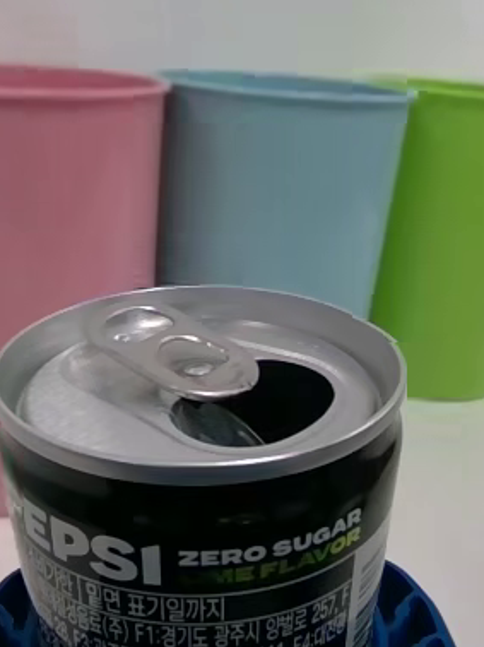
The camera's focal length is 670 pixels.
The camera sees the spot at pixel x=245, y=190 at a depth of 14.5in.
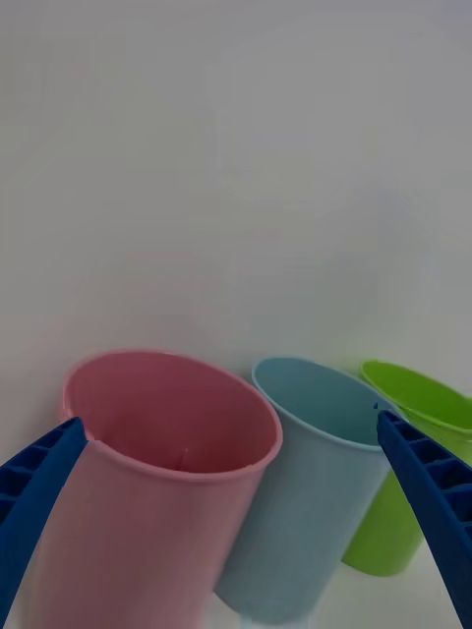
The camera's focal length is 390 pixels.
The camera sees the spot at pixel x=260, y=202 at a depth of 14.7in.
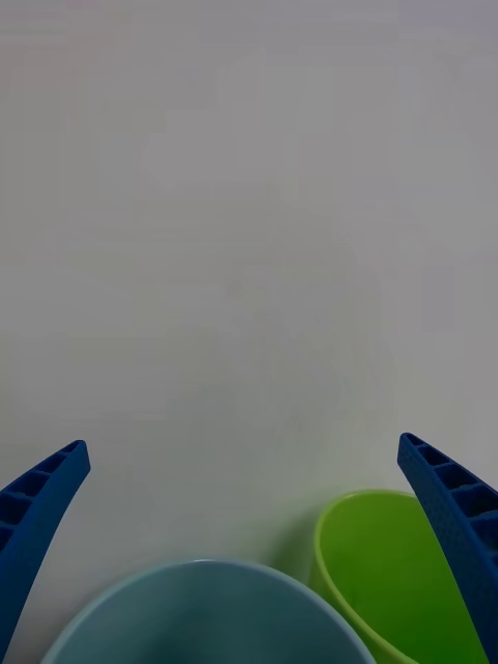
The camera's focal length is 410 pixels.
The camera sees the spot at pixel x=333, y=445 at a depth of 12.8in.
